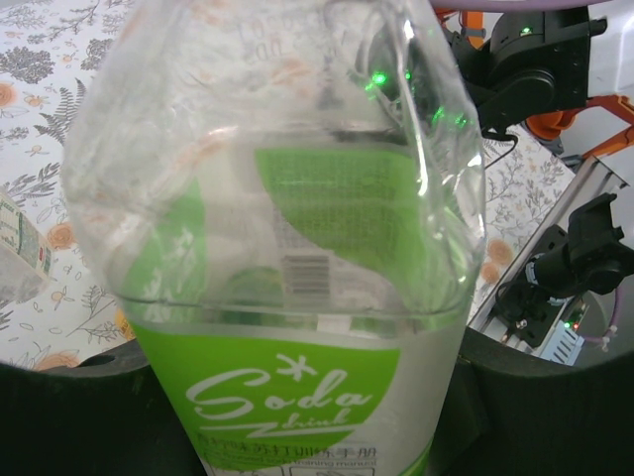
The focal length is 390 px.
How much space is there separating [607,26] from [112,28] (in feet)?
1.878

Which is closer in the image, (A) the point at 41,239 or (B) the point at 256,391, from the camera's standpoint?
(B) the point at 256,391

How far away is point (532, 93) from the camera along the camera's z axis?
0.270 m

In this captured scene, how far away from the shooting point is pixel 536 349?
478 millimetres

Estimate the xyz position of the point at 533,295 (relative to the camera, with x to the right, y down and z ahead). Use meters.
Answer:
(0.288, 0.073, 0.503)

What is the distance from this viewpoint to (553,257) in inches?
18.87

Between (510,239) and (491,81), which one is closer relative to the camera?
(491,81)

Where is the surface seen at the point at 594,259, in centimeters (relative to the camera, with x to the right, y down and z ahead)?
(30.8, 2.2, 42.0)

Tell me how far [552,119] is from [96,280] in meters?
0.764

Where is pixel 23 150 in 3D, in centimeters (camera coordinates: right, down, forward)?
(-32.1, -9.8, 42.5)

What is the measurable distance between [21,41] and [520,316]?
2.365ft

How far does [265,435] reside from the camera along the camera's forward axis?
0.238 ft

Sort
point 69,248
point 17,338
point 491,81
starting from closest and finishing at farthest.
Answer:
1. point 491,81
2. point 17,338
3. point 69,248

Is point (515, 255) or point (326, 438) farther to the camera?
point (515, 255)

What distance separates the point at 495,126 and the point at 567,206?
1.322 feet

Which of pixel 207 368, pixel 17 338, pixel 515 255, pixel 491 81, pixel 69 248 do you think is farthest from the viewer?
pixel 515 255

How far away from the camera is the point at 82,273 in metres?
0.386

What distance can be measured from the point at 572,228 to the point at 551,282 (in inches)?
2.86

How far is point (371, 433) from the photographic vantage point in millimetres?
72

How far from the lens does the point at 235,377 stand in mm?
66

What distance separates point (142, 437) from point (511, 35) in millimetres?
333

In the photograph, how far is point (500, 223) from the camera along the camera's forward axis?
1.830ft

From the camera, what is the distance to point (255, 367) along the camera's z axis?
65mm
